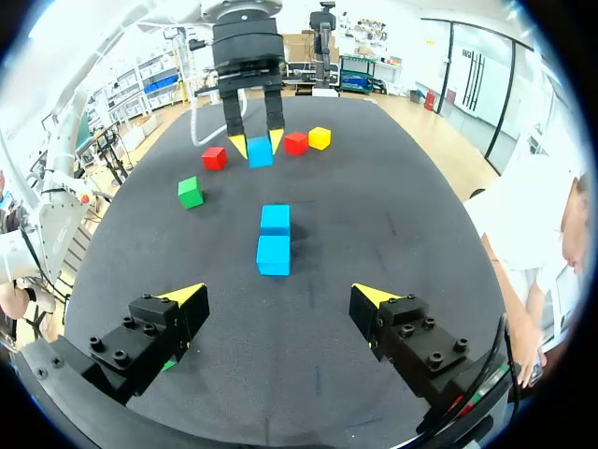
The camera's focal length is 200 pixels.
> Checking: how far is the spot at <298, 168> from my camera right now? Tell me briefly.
About 309 mm from the camera.
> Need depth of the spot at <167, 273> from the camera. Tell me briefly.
196 mm from the camera.
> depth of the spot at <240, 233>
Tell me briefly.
232 mm.
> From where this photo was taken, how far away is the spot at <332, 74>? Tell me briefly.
Around 2799 mm.
